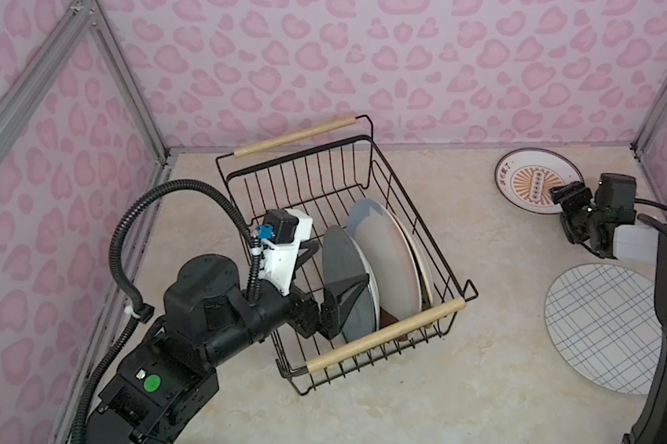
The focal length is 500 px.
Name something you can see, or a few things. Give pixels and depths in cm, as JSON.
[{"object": "white star cartoon plate", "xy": [417, 261], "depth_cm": 78.5}, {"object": "pastel abstract pattern plate", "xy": [393, 246], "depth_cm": 80.7}]
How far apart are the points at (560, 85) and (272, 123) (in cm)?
67.2
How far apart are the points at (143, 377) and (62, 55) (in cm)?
62.2
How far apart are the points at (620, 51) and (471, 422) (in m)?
0.81
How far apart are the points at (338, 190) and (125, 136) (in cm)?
49.0
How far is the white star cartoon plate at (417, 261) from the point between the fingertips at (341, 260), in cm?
17.3
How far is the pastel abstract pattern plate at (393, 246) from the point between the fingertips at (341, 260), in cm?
17.0
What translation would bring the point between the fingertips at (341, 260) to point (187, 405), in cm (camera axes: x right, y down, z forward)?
-13.2, 11.1, -18.1
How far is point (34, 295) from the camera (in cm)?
82.5
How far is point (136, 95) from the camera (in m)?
1.12
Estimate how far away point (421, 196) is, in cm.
115.1
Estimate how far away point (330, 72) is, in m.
1.10
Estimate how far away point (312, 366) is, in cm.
69.3
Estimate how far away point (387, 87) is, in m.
1.13
